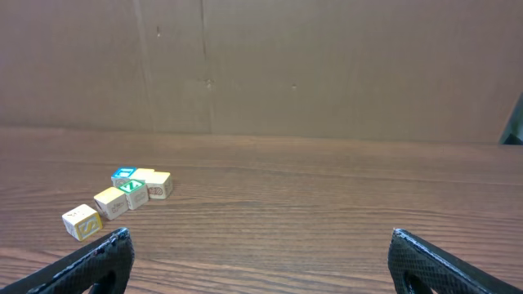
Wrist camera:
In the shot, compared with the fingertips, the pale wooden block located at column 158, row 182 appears higher.
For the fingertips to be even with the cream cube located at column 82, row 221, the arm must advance 187 millimeters.
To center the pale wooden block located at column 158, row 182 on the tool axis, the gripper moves 155 millimeters to the left and 147 millimeters down.
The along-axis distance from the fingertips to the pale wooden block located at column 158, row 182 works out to 271 millimeters.
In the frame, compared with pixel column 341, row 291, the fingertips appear higher.
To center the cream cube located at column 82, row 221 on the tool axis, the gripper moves 222 millimeters to the left and 152 millimeters down.
